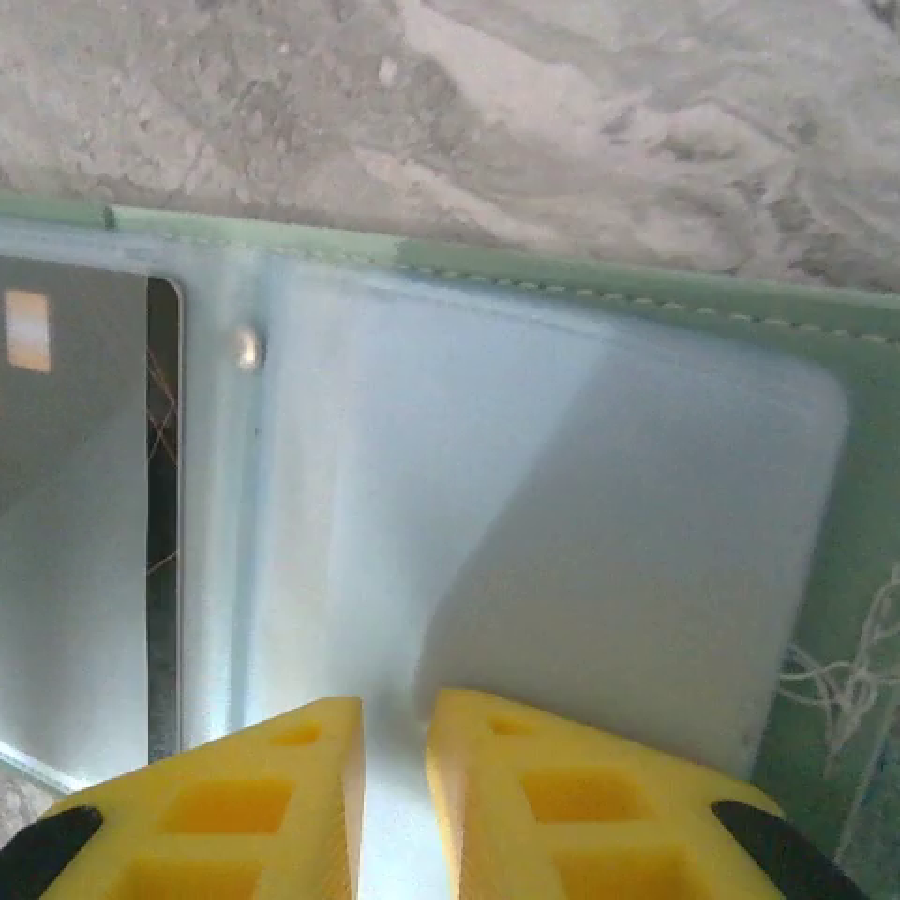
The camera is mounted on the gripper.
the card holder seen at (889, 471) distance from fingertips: 61 mm
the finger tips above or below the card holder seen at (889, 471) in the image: below
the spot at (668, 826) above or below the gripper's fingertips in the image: below
